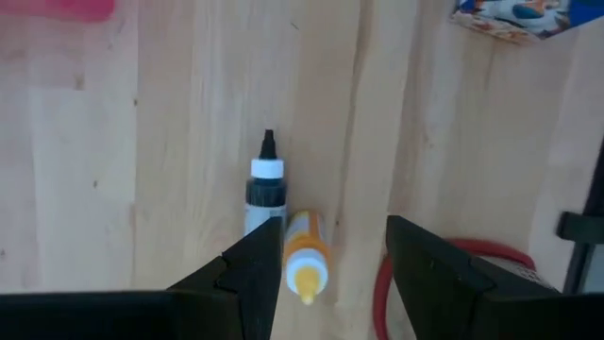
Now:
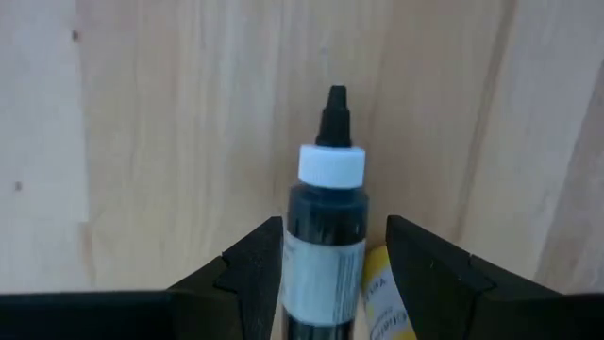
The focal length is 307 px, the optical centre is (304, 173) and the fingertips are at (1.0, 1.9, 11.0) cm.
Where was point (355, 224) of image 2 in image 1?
[280, 196]
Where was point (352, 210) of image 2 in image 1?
[278, 189]
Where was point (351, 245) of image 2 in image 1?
[278, 207]
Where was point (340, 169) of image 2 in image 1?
[271, 170]
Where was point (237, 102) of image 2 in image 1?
[220, 136]
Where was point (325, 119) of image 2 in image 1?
[263, 145]
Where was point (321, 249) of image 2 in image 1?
[262, 209]
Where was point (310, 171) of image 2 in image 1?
[257, 171]
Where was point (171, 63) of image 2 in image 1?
[185, 117]
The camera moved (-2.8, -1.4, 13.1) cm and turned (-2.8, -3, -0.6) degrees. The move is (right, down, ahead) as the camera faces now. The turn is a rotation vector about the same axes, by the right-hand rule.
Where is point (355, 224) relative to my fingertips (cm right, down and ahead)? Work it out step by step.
Same point in image 1: (280, 196)
Lens distortion: small
Without the rotation = (280, 196) rotated by (2.8, 3, 0.6) degrees = (296, 181)
Disparity in x = 296 - 355 = -59 px
Pixels from centre = 296 - 304 = -8 px
Depth = (focal length × move right - pixels from centre × move ahead) / disparity = (307 × (-2.8) - (-8) × 13.1) / (-59) = (-859.6 - (-104.8)) / (-59) = -754.8 / (-59) = 12.8 cm
Right of the camera = (x - centre x) × depth / focal length = (355 - 304) × 12.8 / 307 = 2.1 cm
Down from the camera = (y - centre y) × depth / focal length = (224 - 173) × 12.8 / 307 = 2.1 cm
Offset = (right, down, depth) - fingertips = (2.1, 2.1, 12.8) - (1.0, 1.9, 11.0) = (1.1, 0.2, 1.8) cm
Between the fingers? no
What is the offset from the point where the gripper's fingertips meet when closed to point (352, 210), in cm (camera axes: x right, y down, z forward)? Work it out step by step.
Same point in image 1: (278, 189)
Lens distortion: small
Without the rotation = (278, 189) rotated by (2.8, 3, 0.6) degrees = (294, 174)
Disparity in x = 294 - 352 = -58 px
Pixels from centre = 294 - 304 = -10 px
Depth = (focal length × move right - pixels from centre × move ahead) / disparity = (307 × (-2.8) - (-10) × 13.1) / (-58) = (-859.6 - (-131)) / (-58) = -728.6 / (-58) = 12.6 cm
Right of the camera = (x - centre x) × depth / focal length = (352 - 304) × 12.6 / 307 = 2.0 cm
Down from the camera = (y - centre y) × depth / focal length = (210 - 173) × 12.6 / 307 = 1.5 cm
Offset = (right, down, depth) - fingertips = (2.0, 1.5, 12.6) - (1.0, 1.9, 11.0) = (1.0, -0.4, 1.6) cm
Between the fingers? no
